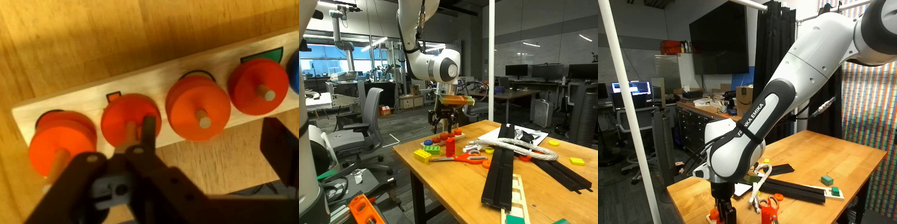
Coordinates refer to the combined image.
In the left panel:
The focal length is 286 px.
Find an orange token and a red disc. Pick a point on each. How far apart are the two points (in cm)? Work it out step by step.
Orange token: pixel (198, 103), depth ~ 15.8 cm
Red disc: pixel (118, 116), depth ~ 16.6 cm
Difference across the image ~ 4.6 cm
Depth difference = 16.6 - 15.8 = 0.8 cm
Straight-line distance = sqrt(difference across the image**2 + depth difference**2) = sqrt(4.6**2 + 0.8**2) = 4.7 cm
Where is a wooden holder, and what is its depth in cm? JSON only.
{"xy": [157, 81], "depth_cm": 17.1}
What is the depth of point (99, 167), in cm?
11.0
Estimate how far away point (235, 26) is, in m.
0.18
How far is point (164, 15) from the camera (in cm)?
17.0
